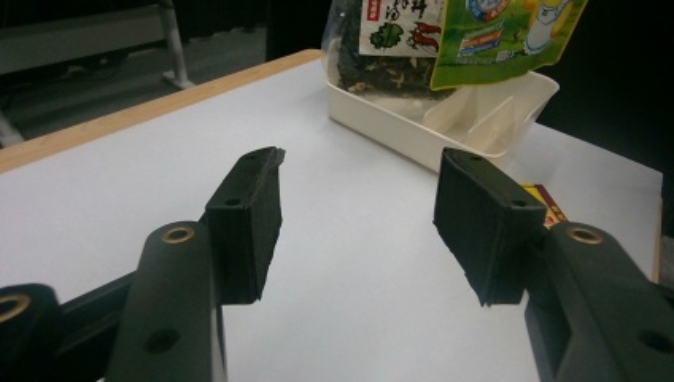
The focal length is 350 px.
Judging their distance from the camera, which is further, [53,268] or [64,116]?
[64,116]

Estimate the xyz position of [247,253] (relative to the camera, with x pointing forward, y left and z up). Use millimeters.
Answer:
(81, 21, -15)

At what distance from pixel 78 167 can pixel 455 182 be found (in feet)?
1.213

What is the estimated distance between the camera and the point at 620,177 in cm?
41.9

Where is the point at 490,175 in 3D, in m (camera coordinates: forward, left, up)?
(0.091, -0.041, 0.004)

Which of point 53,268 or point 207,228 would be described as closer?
point 207,228

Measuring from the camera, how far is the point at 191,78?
1.932m

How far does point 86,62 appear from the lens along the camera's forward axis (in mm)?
1815

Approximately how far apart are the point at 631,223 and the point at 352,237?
0.300m

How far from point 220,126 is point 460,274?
31.0 centimetres

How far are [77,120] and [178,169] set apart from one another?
1.574m

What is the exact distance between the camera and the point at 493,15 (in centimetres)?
27.1

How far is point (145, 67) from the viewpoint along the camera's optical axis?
1.964 m

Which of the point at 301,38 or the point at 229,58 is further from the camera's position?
the point at 229,58

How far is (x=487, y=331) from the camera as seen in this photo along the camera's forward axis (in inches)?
9.85

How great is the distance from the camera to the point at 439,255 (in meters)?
0.300

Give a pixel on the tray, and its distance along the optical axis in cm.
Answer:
(398, 120), 36.9 cm

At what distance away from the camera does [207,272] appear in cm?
6.4
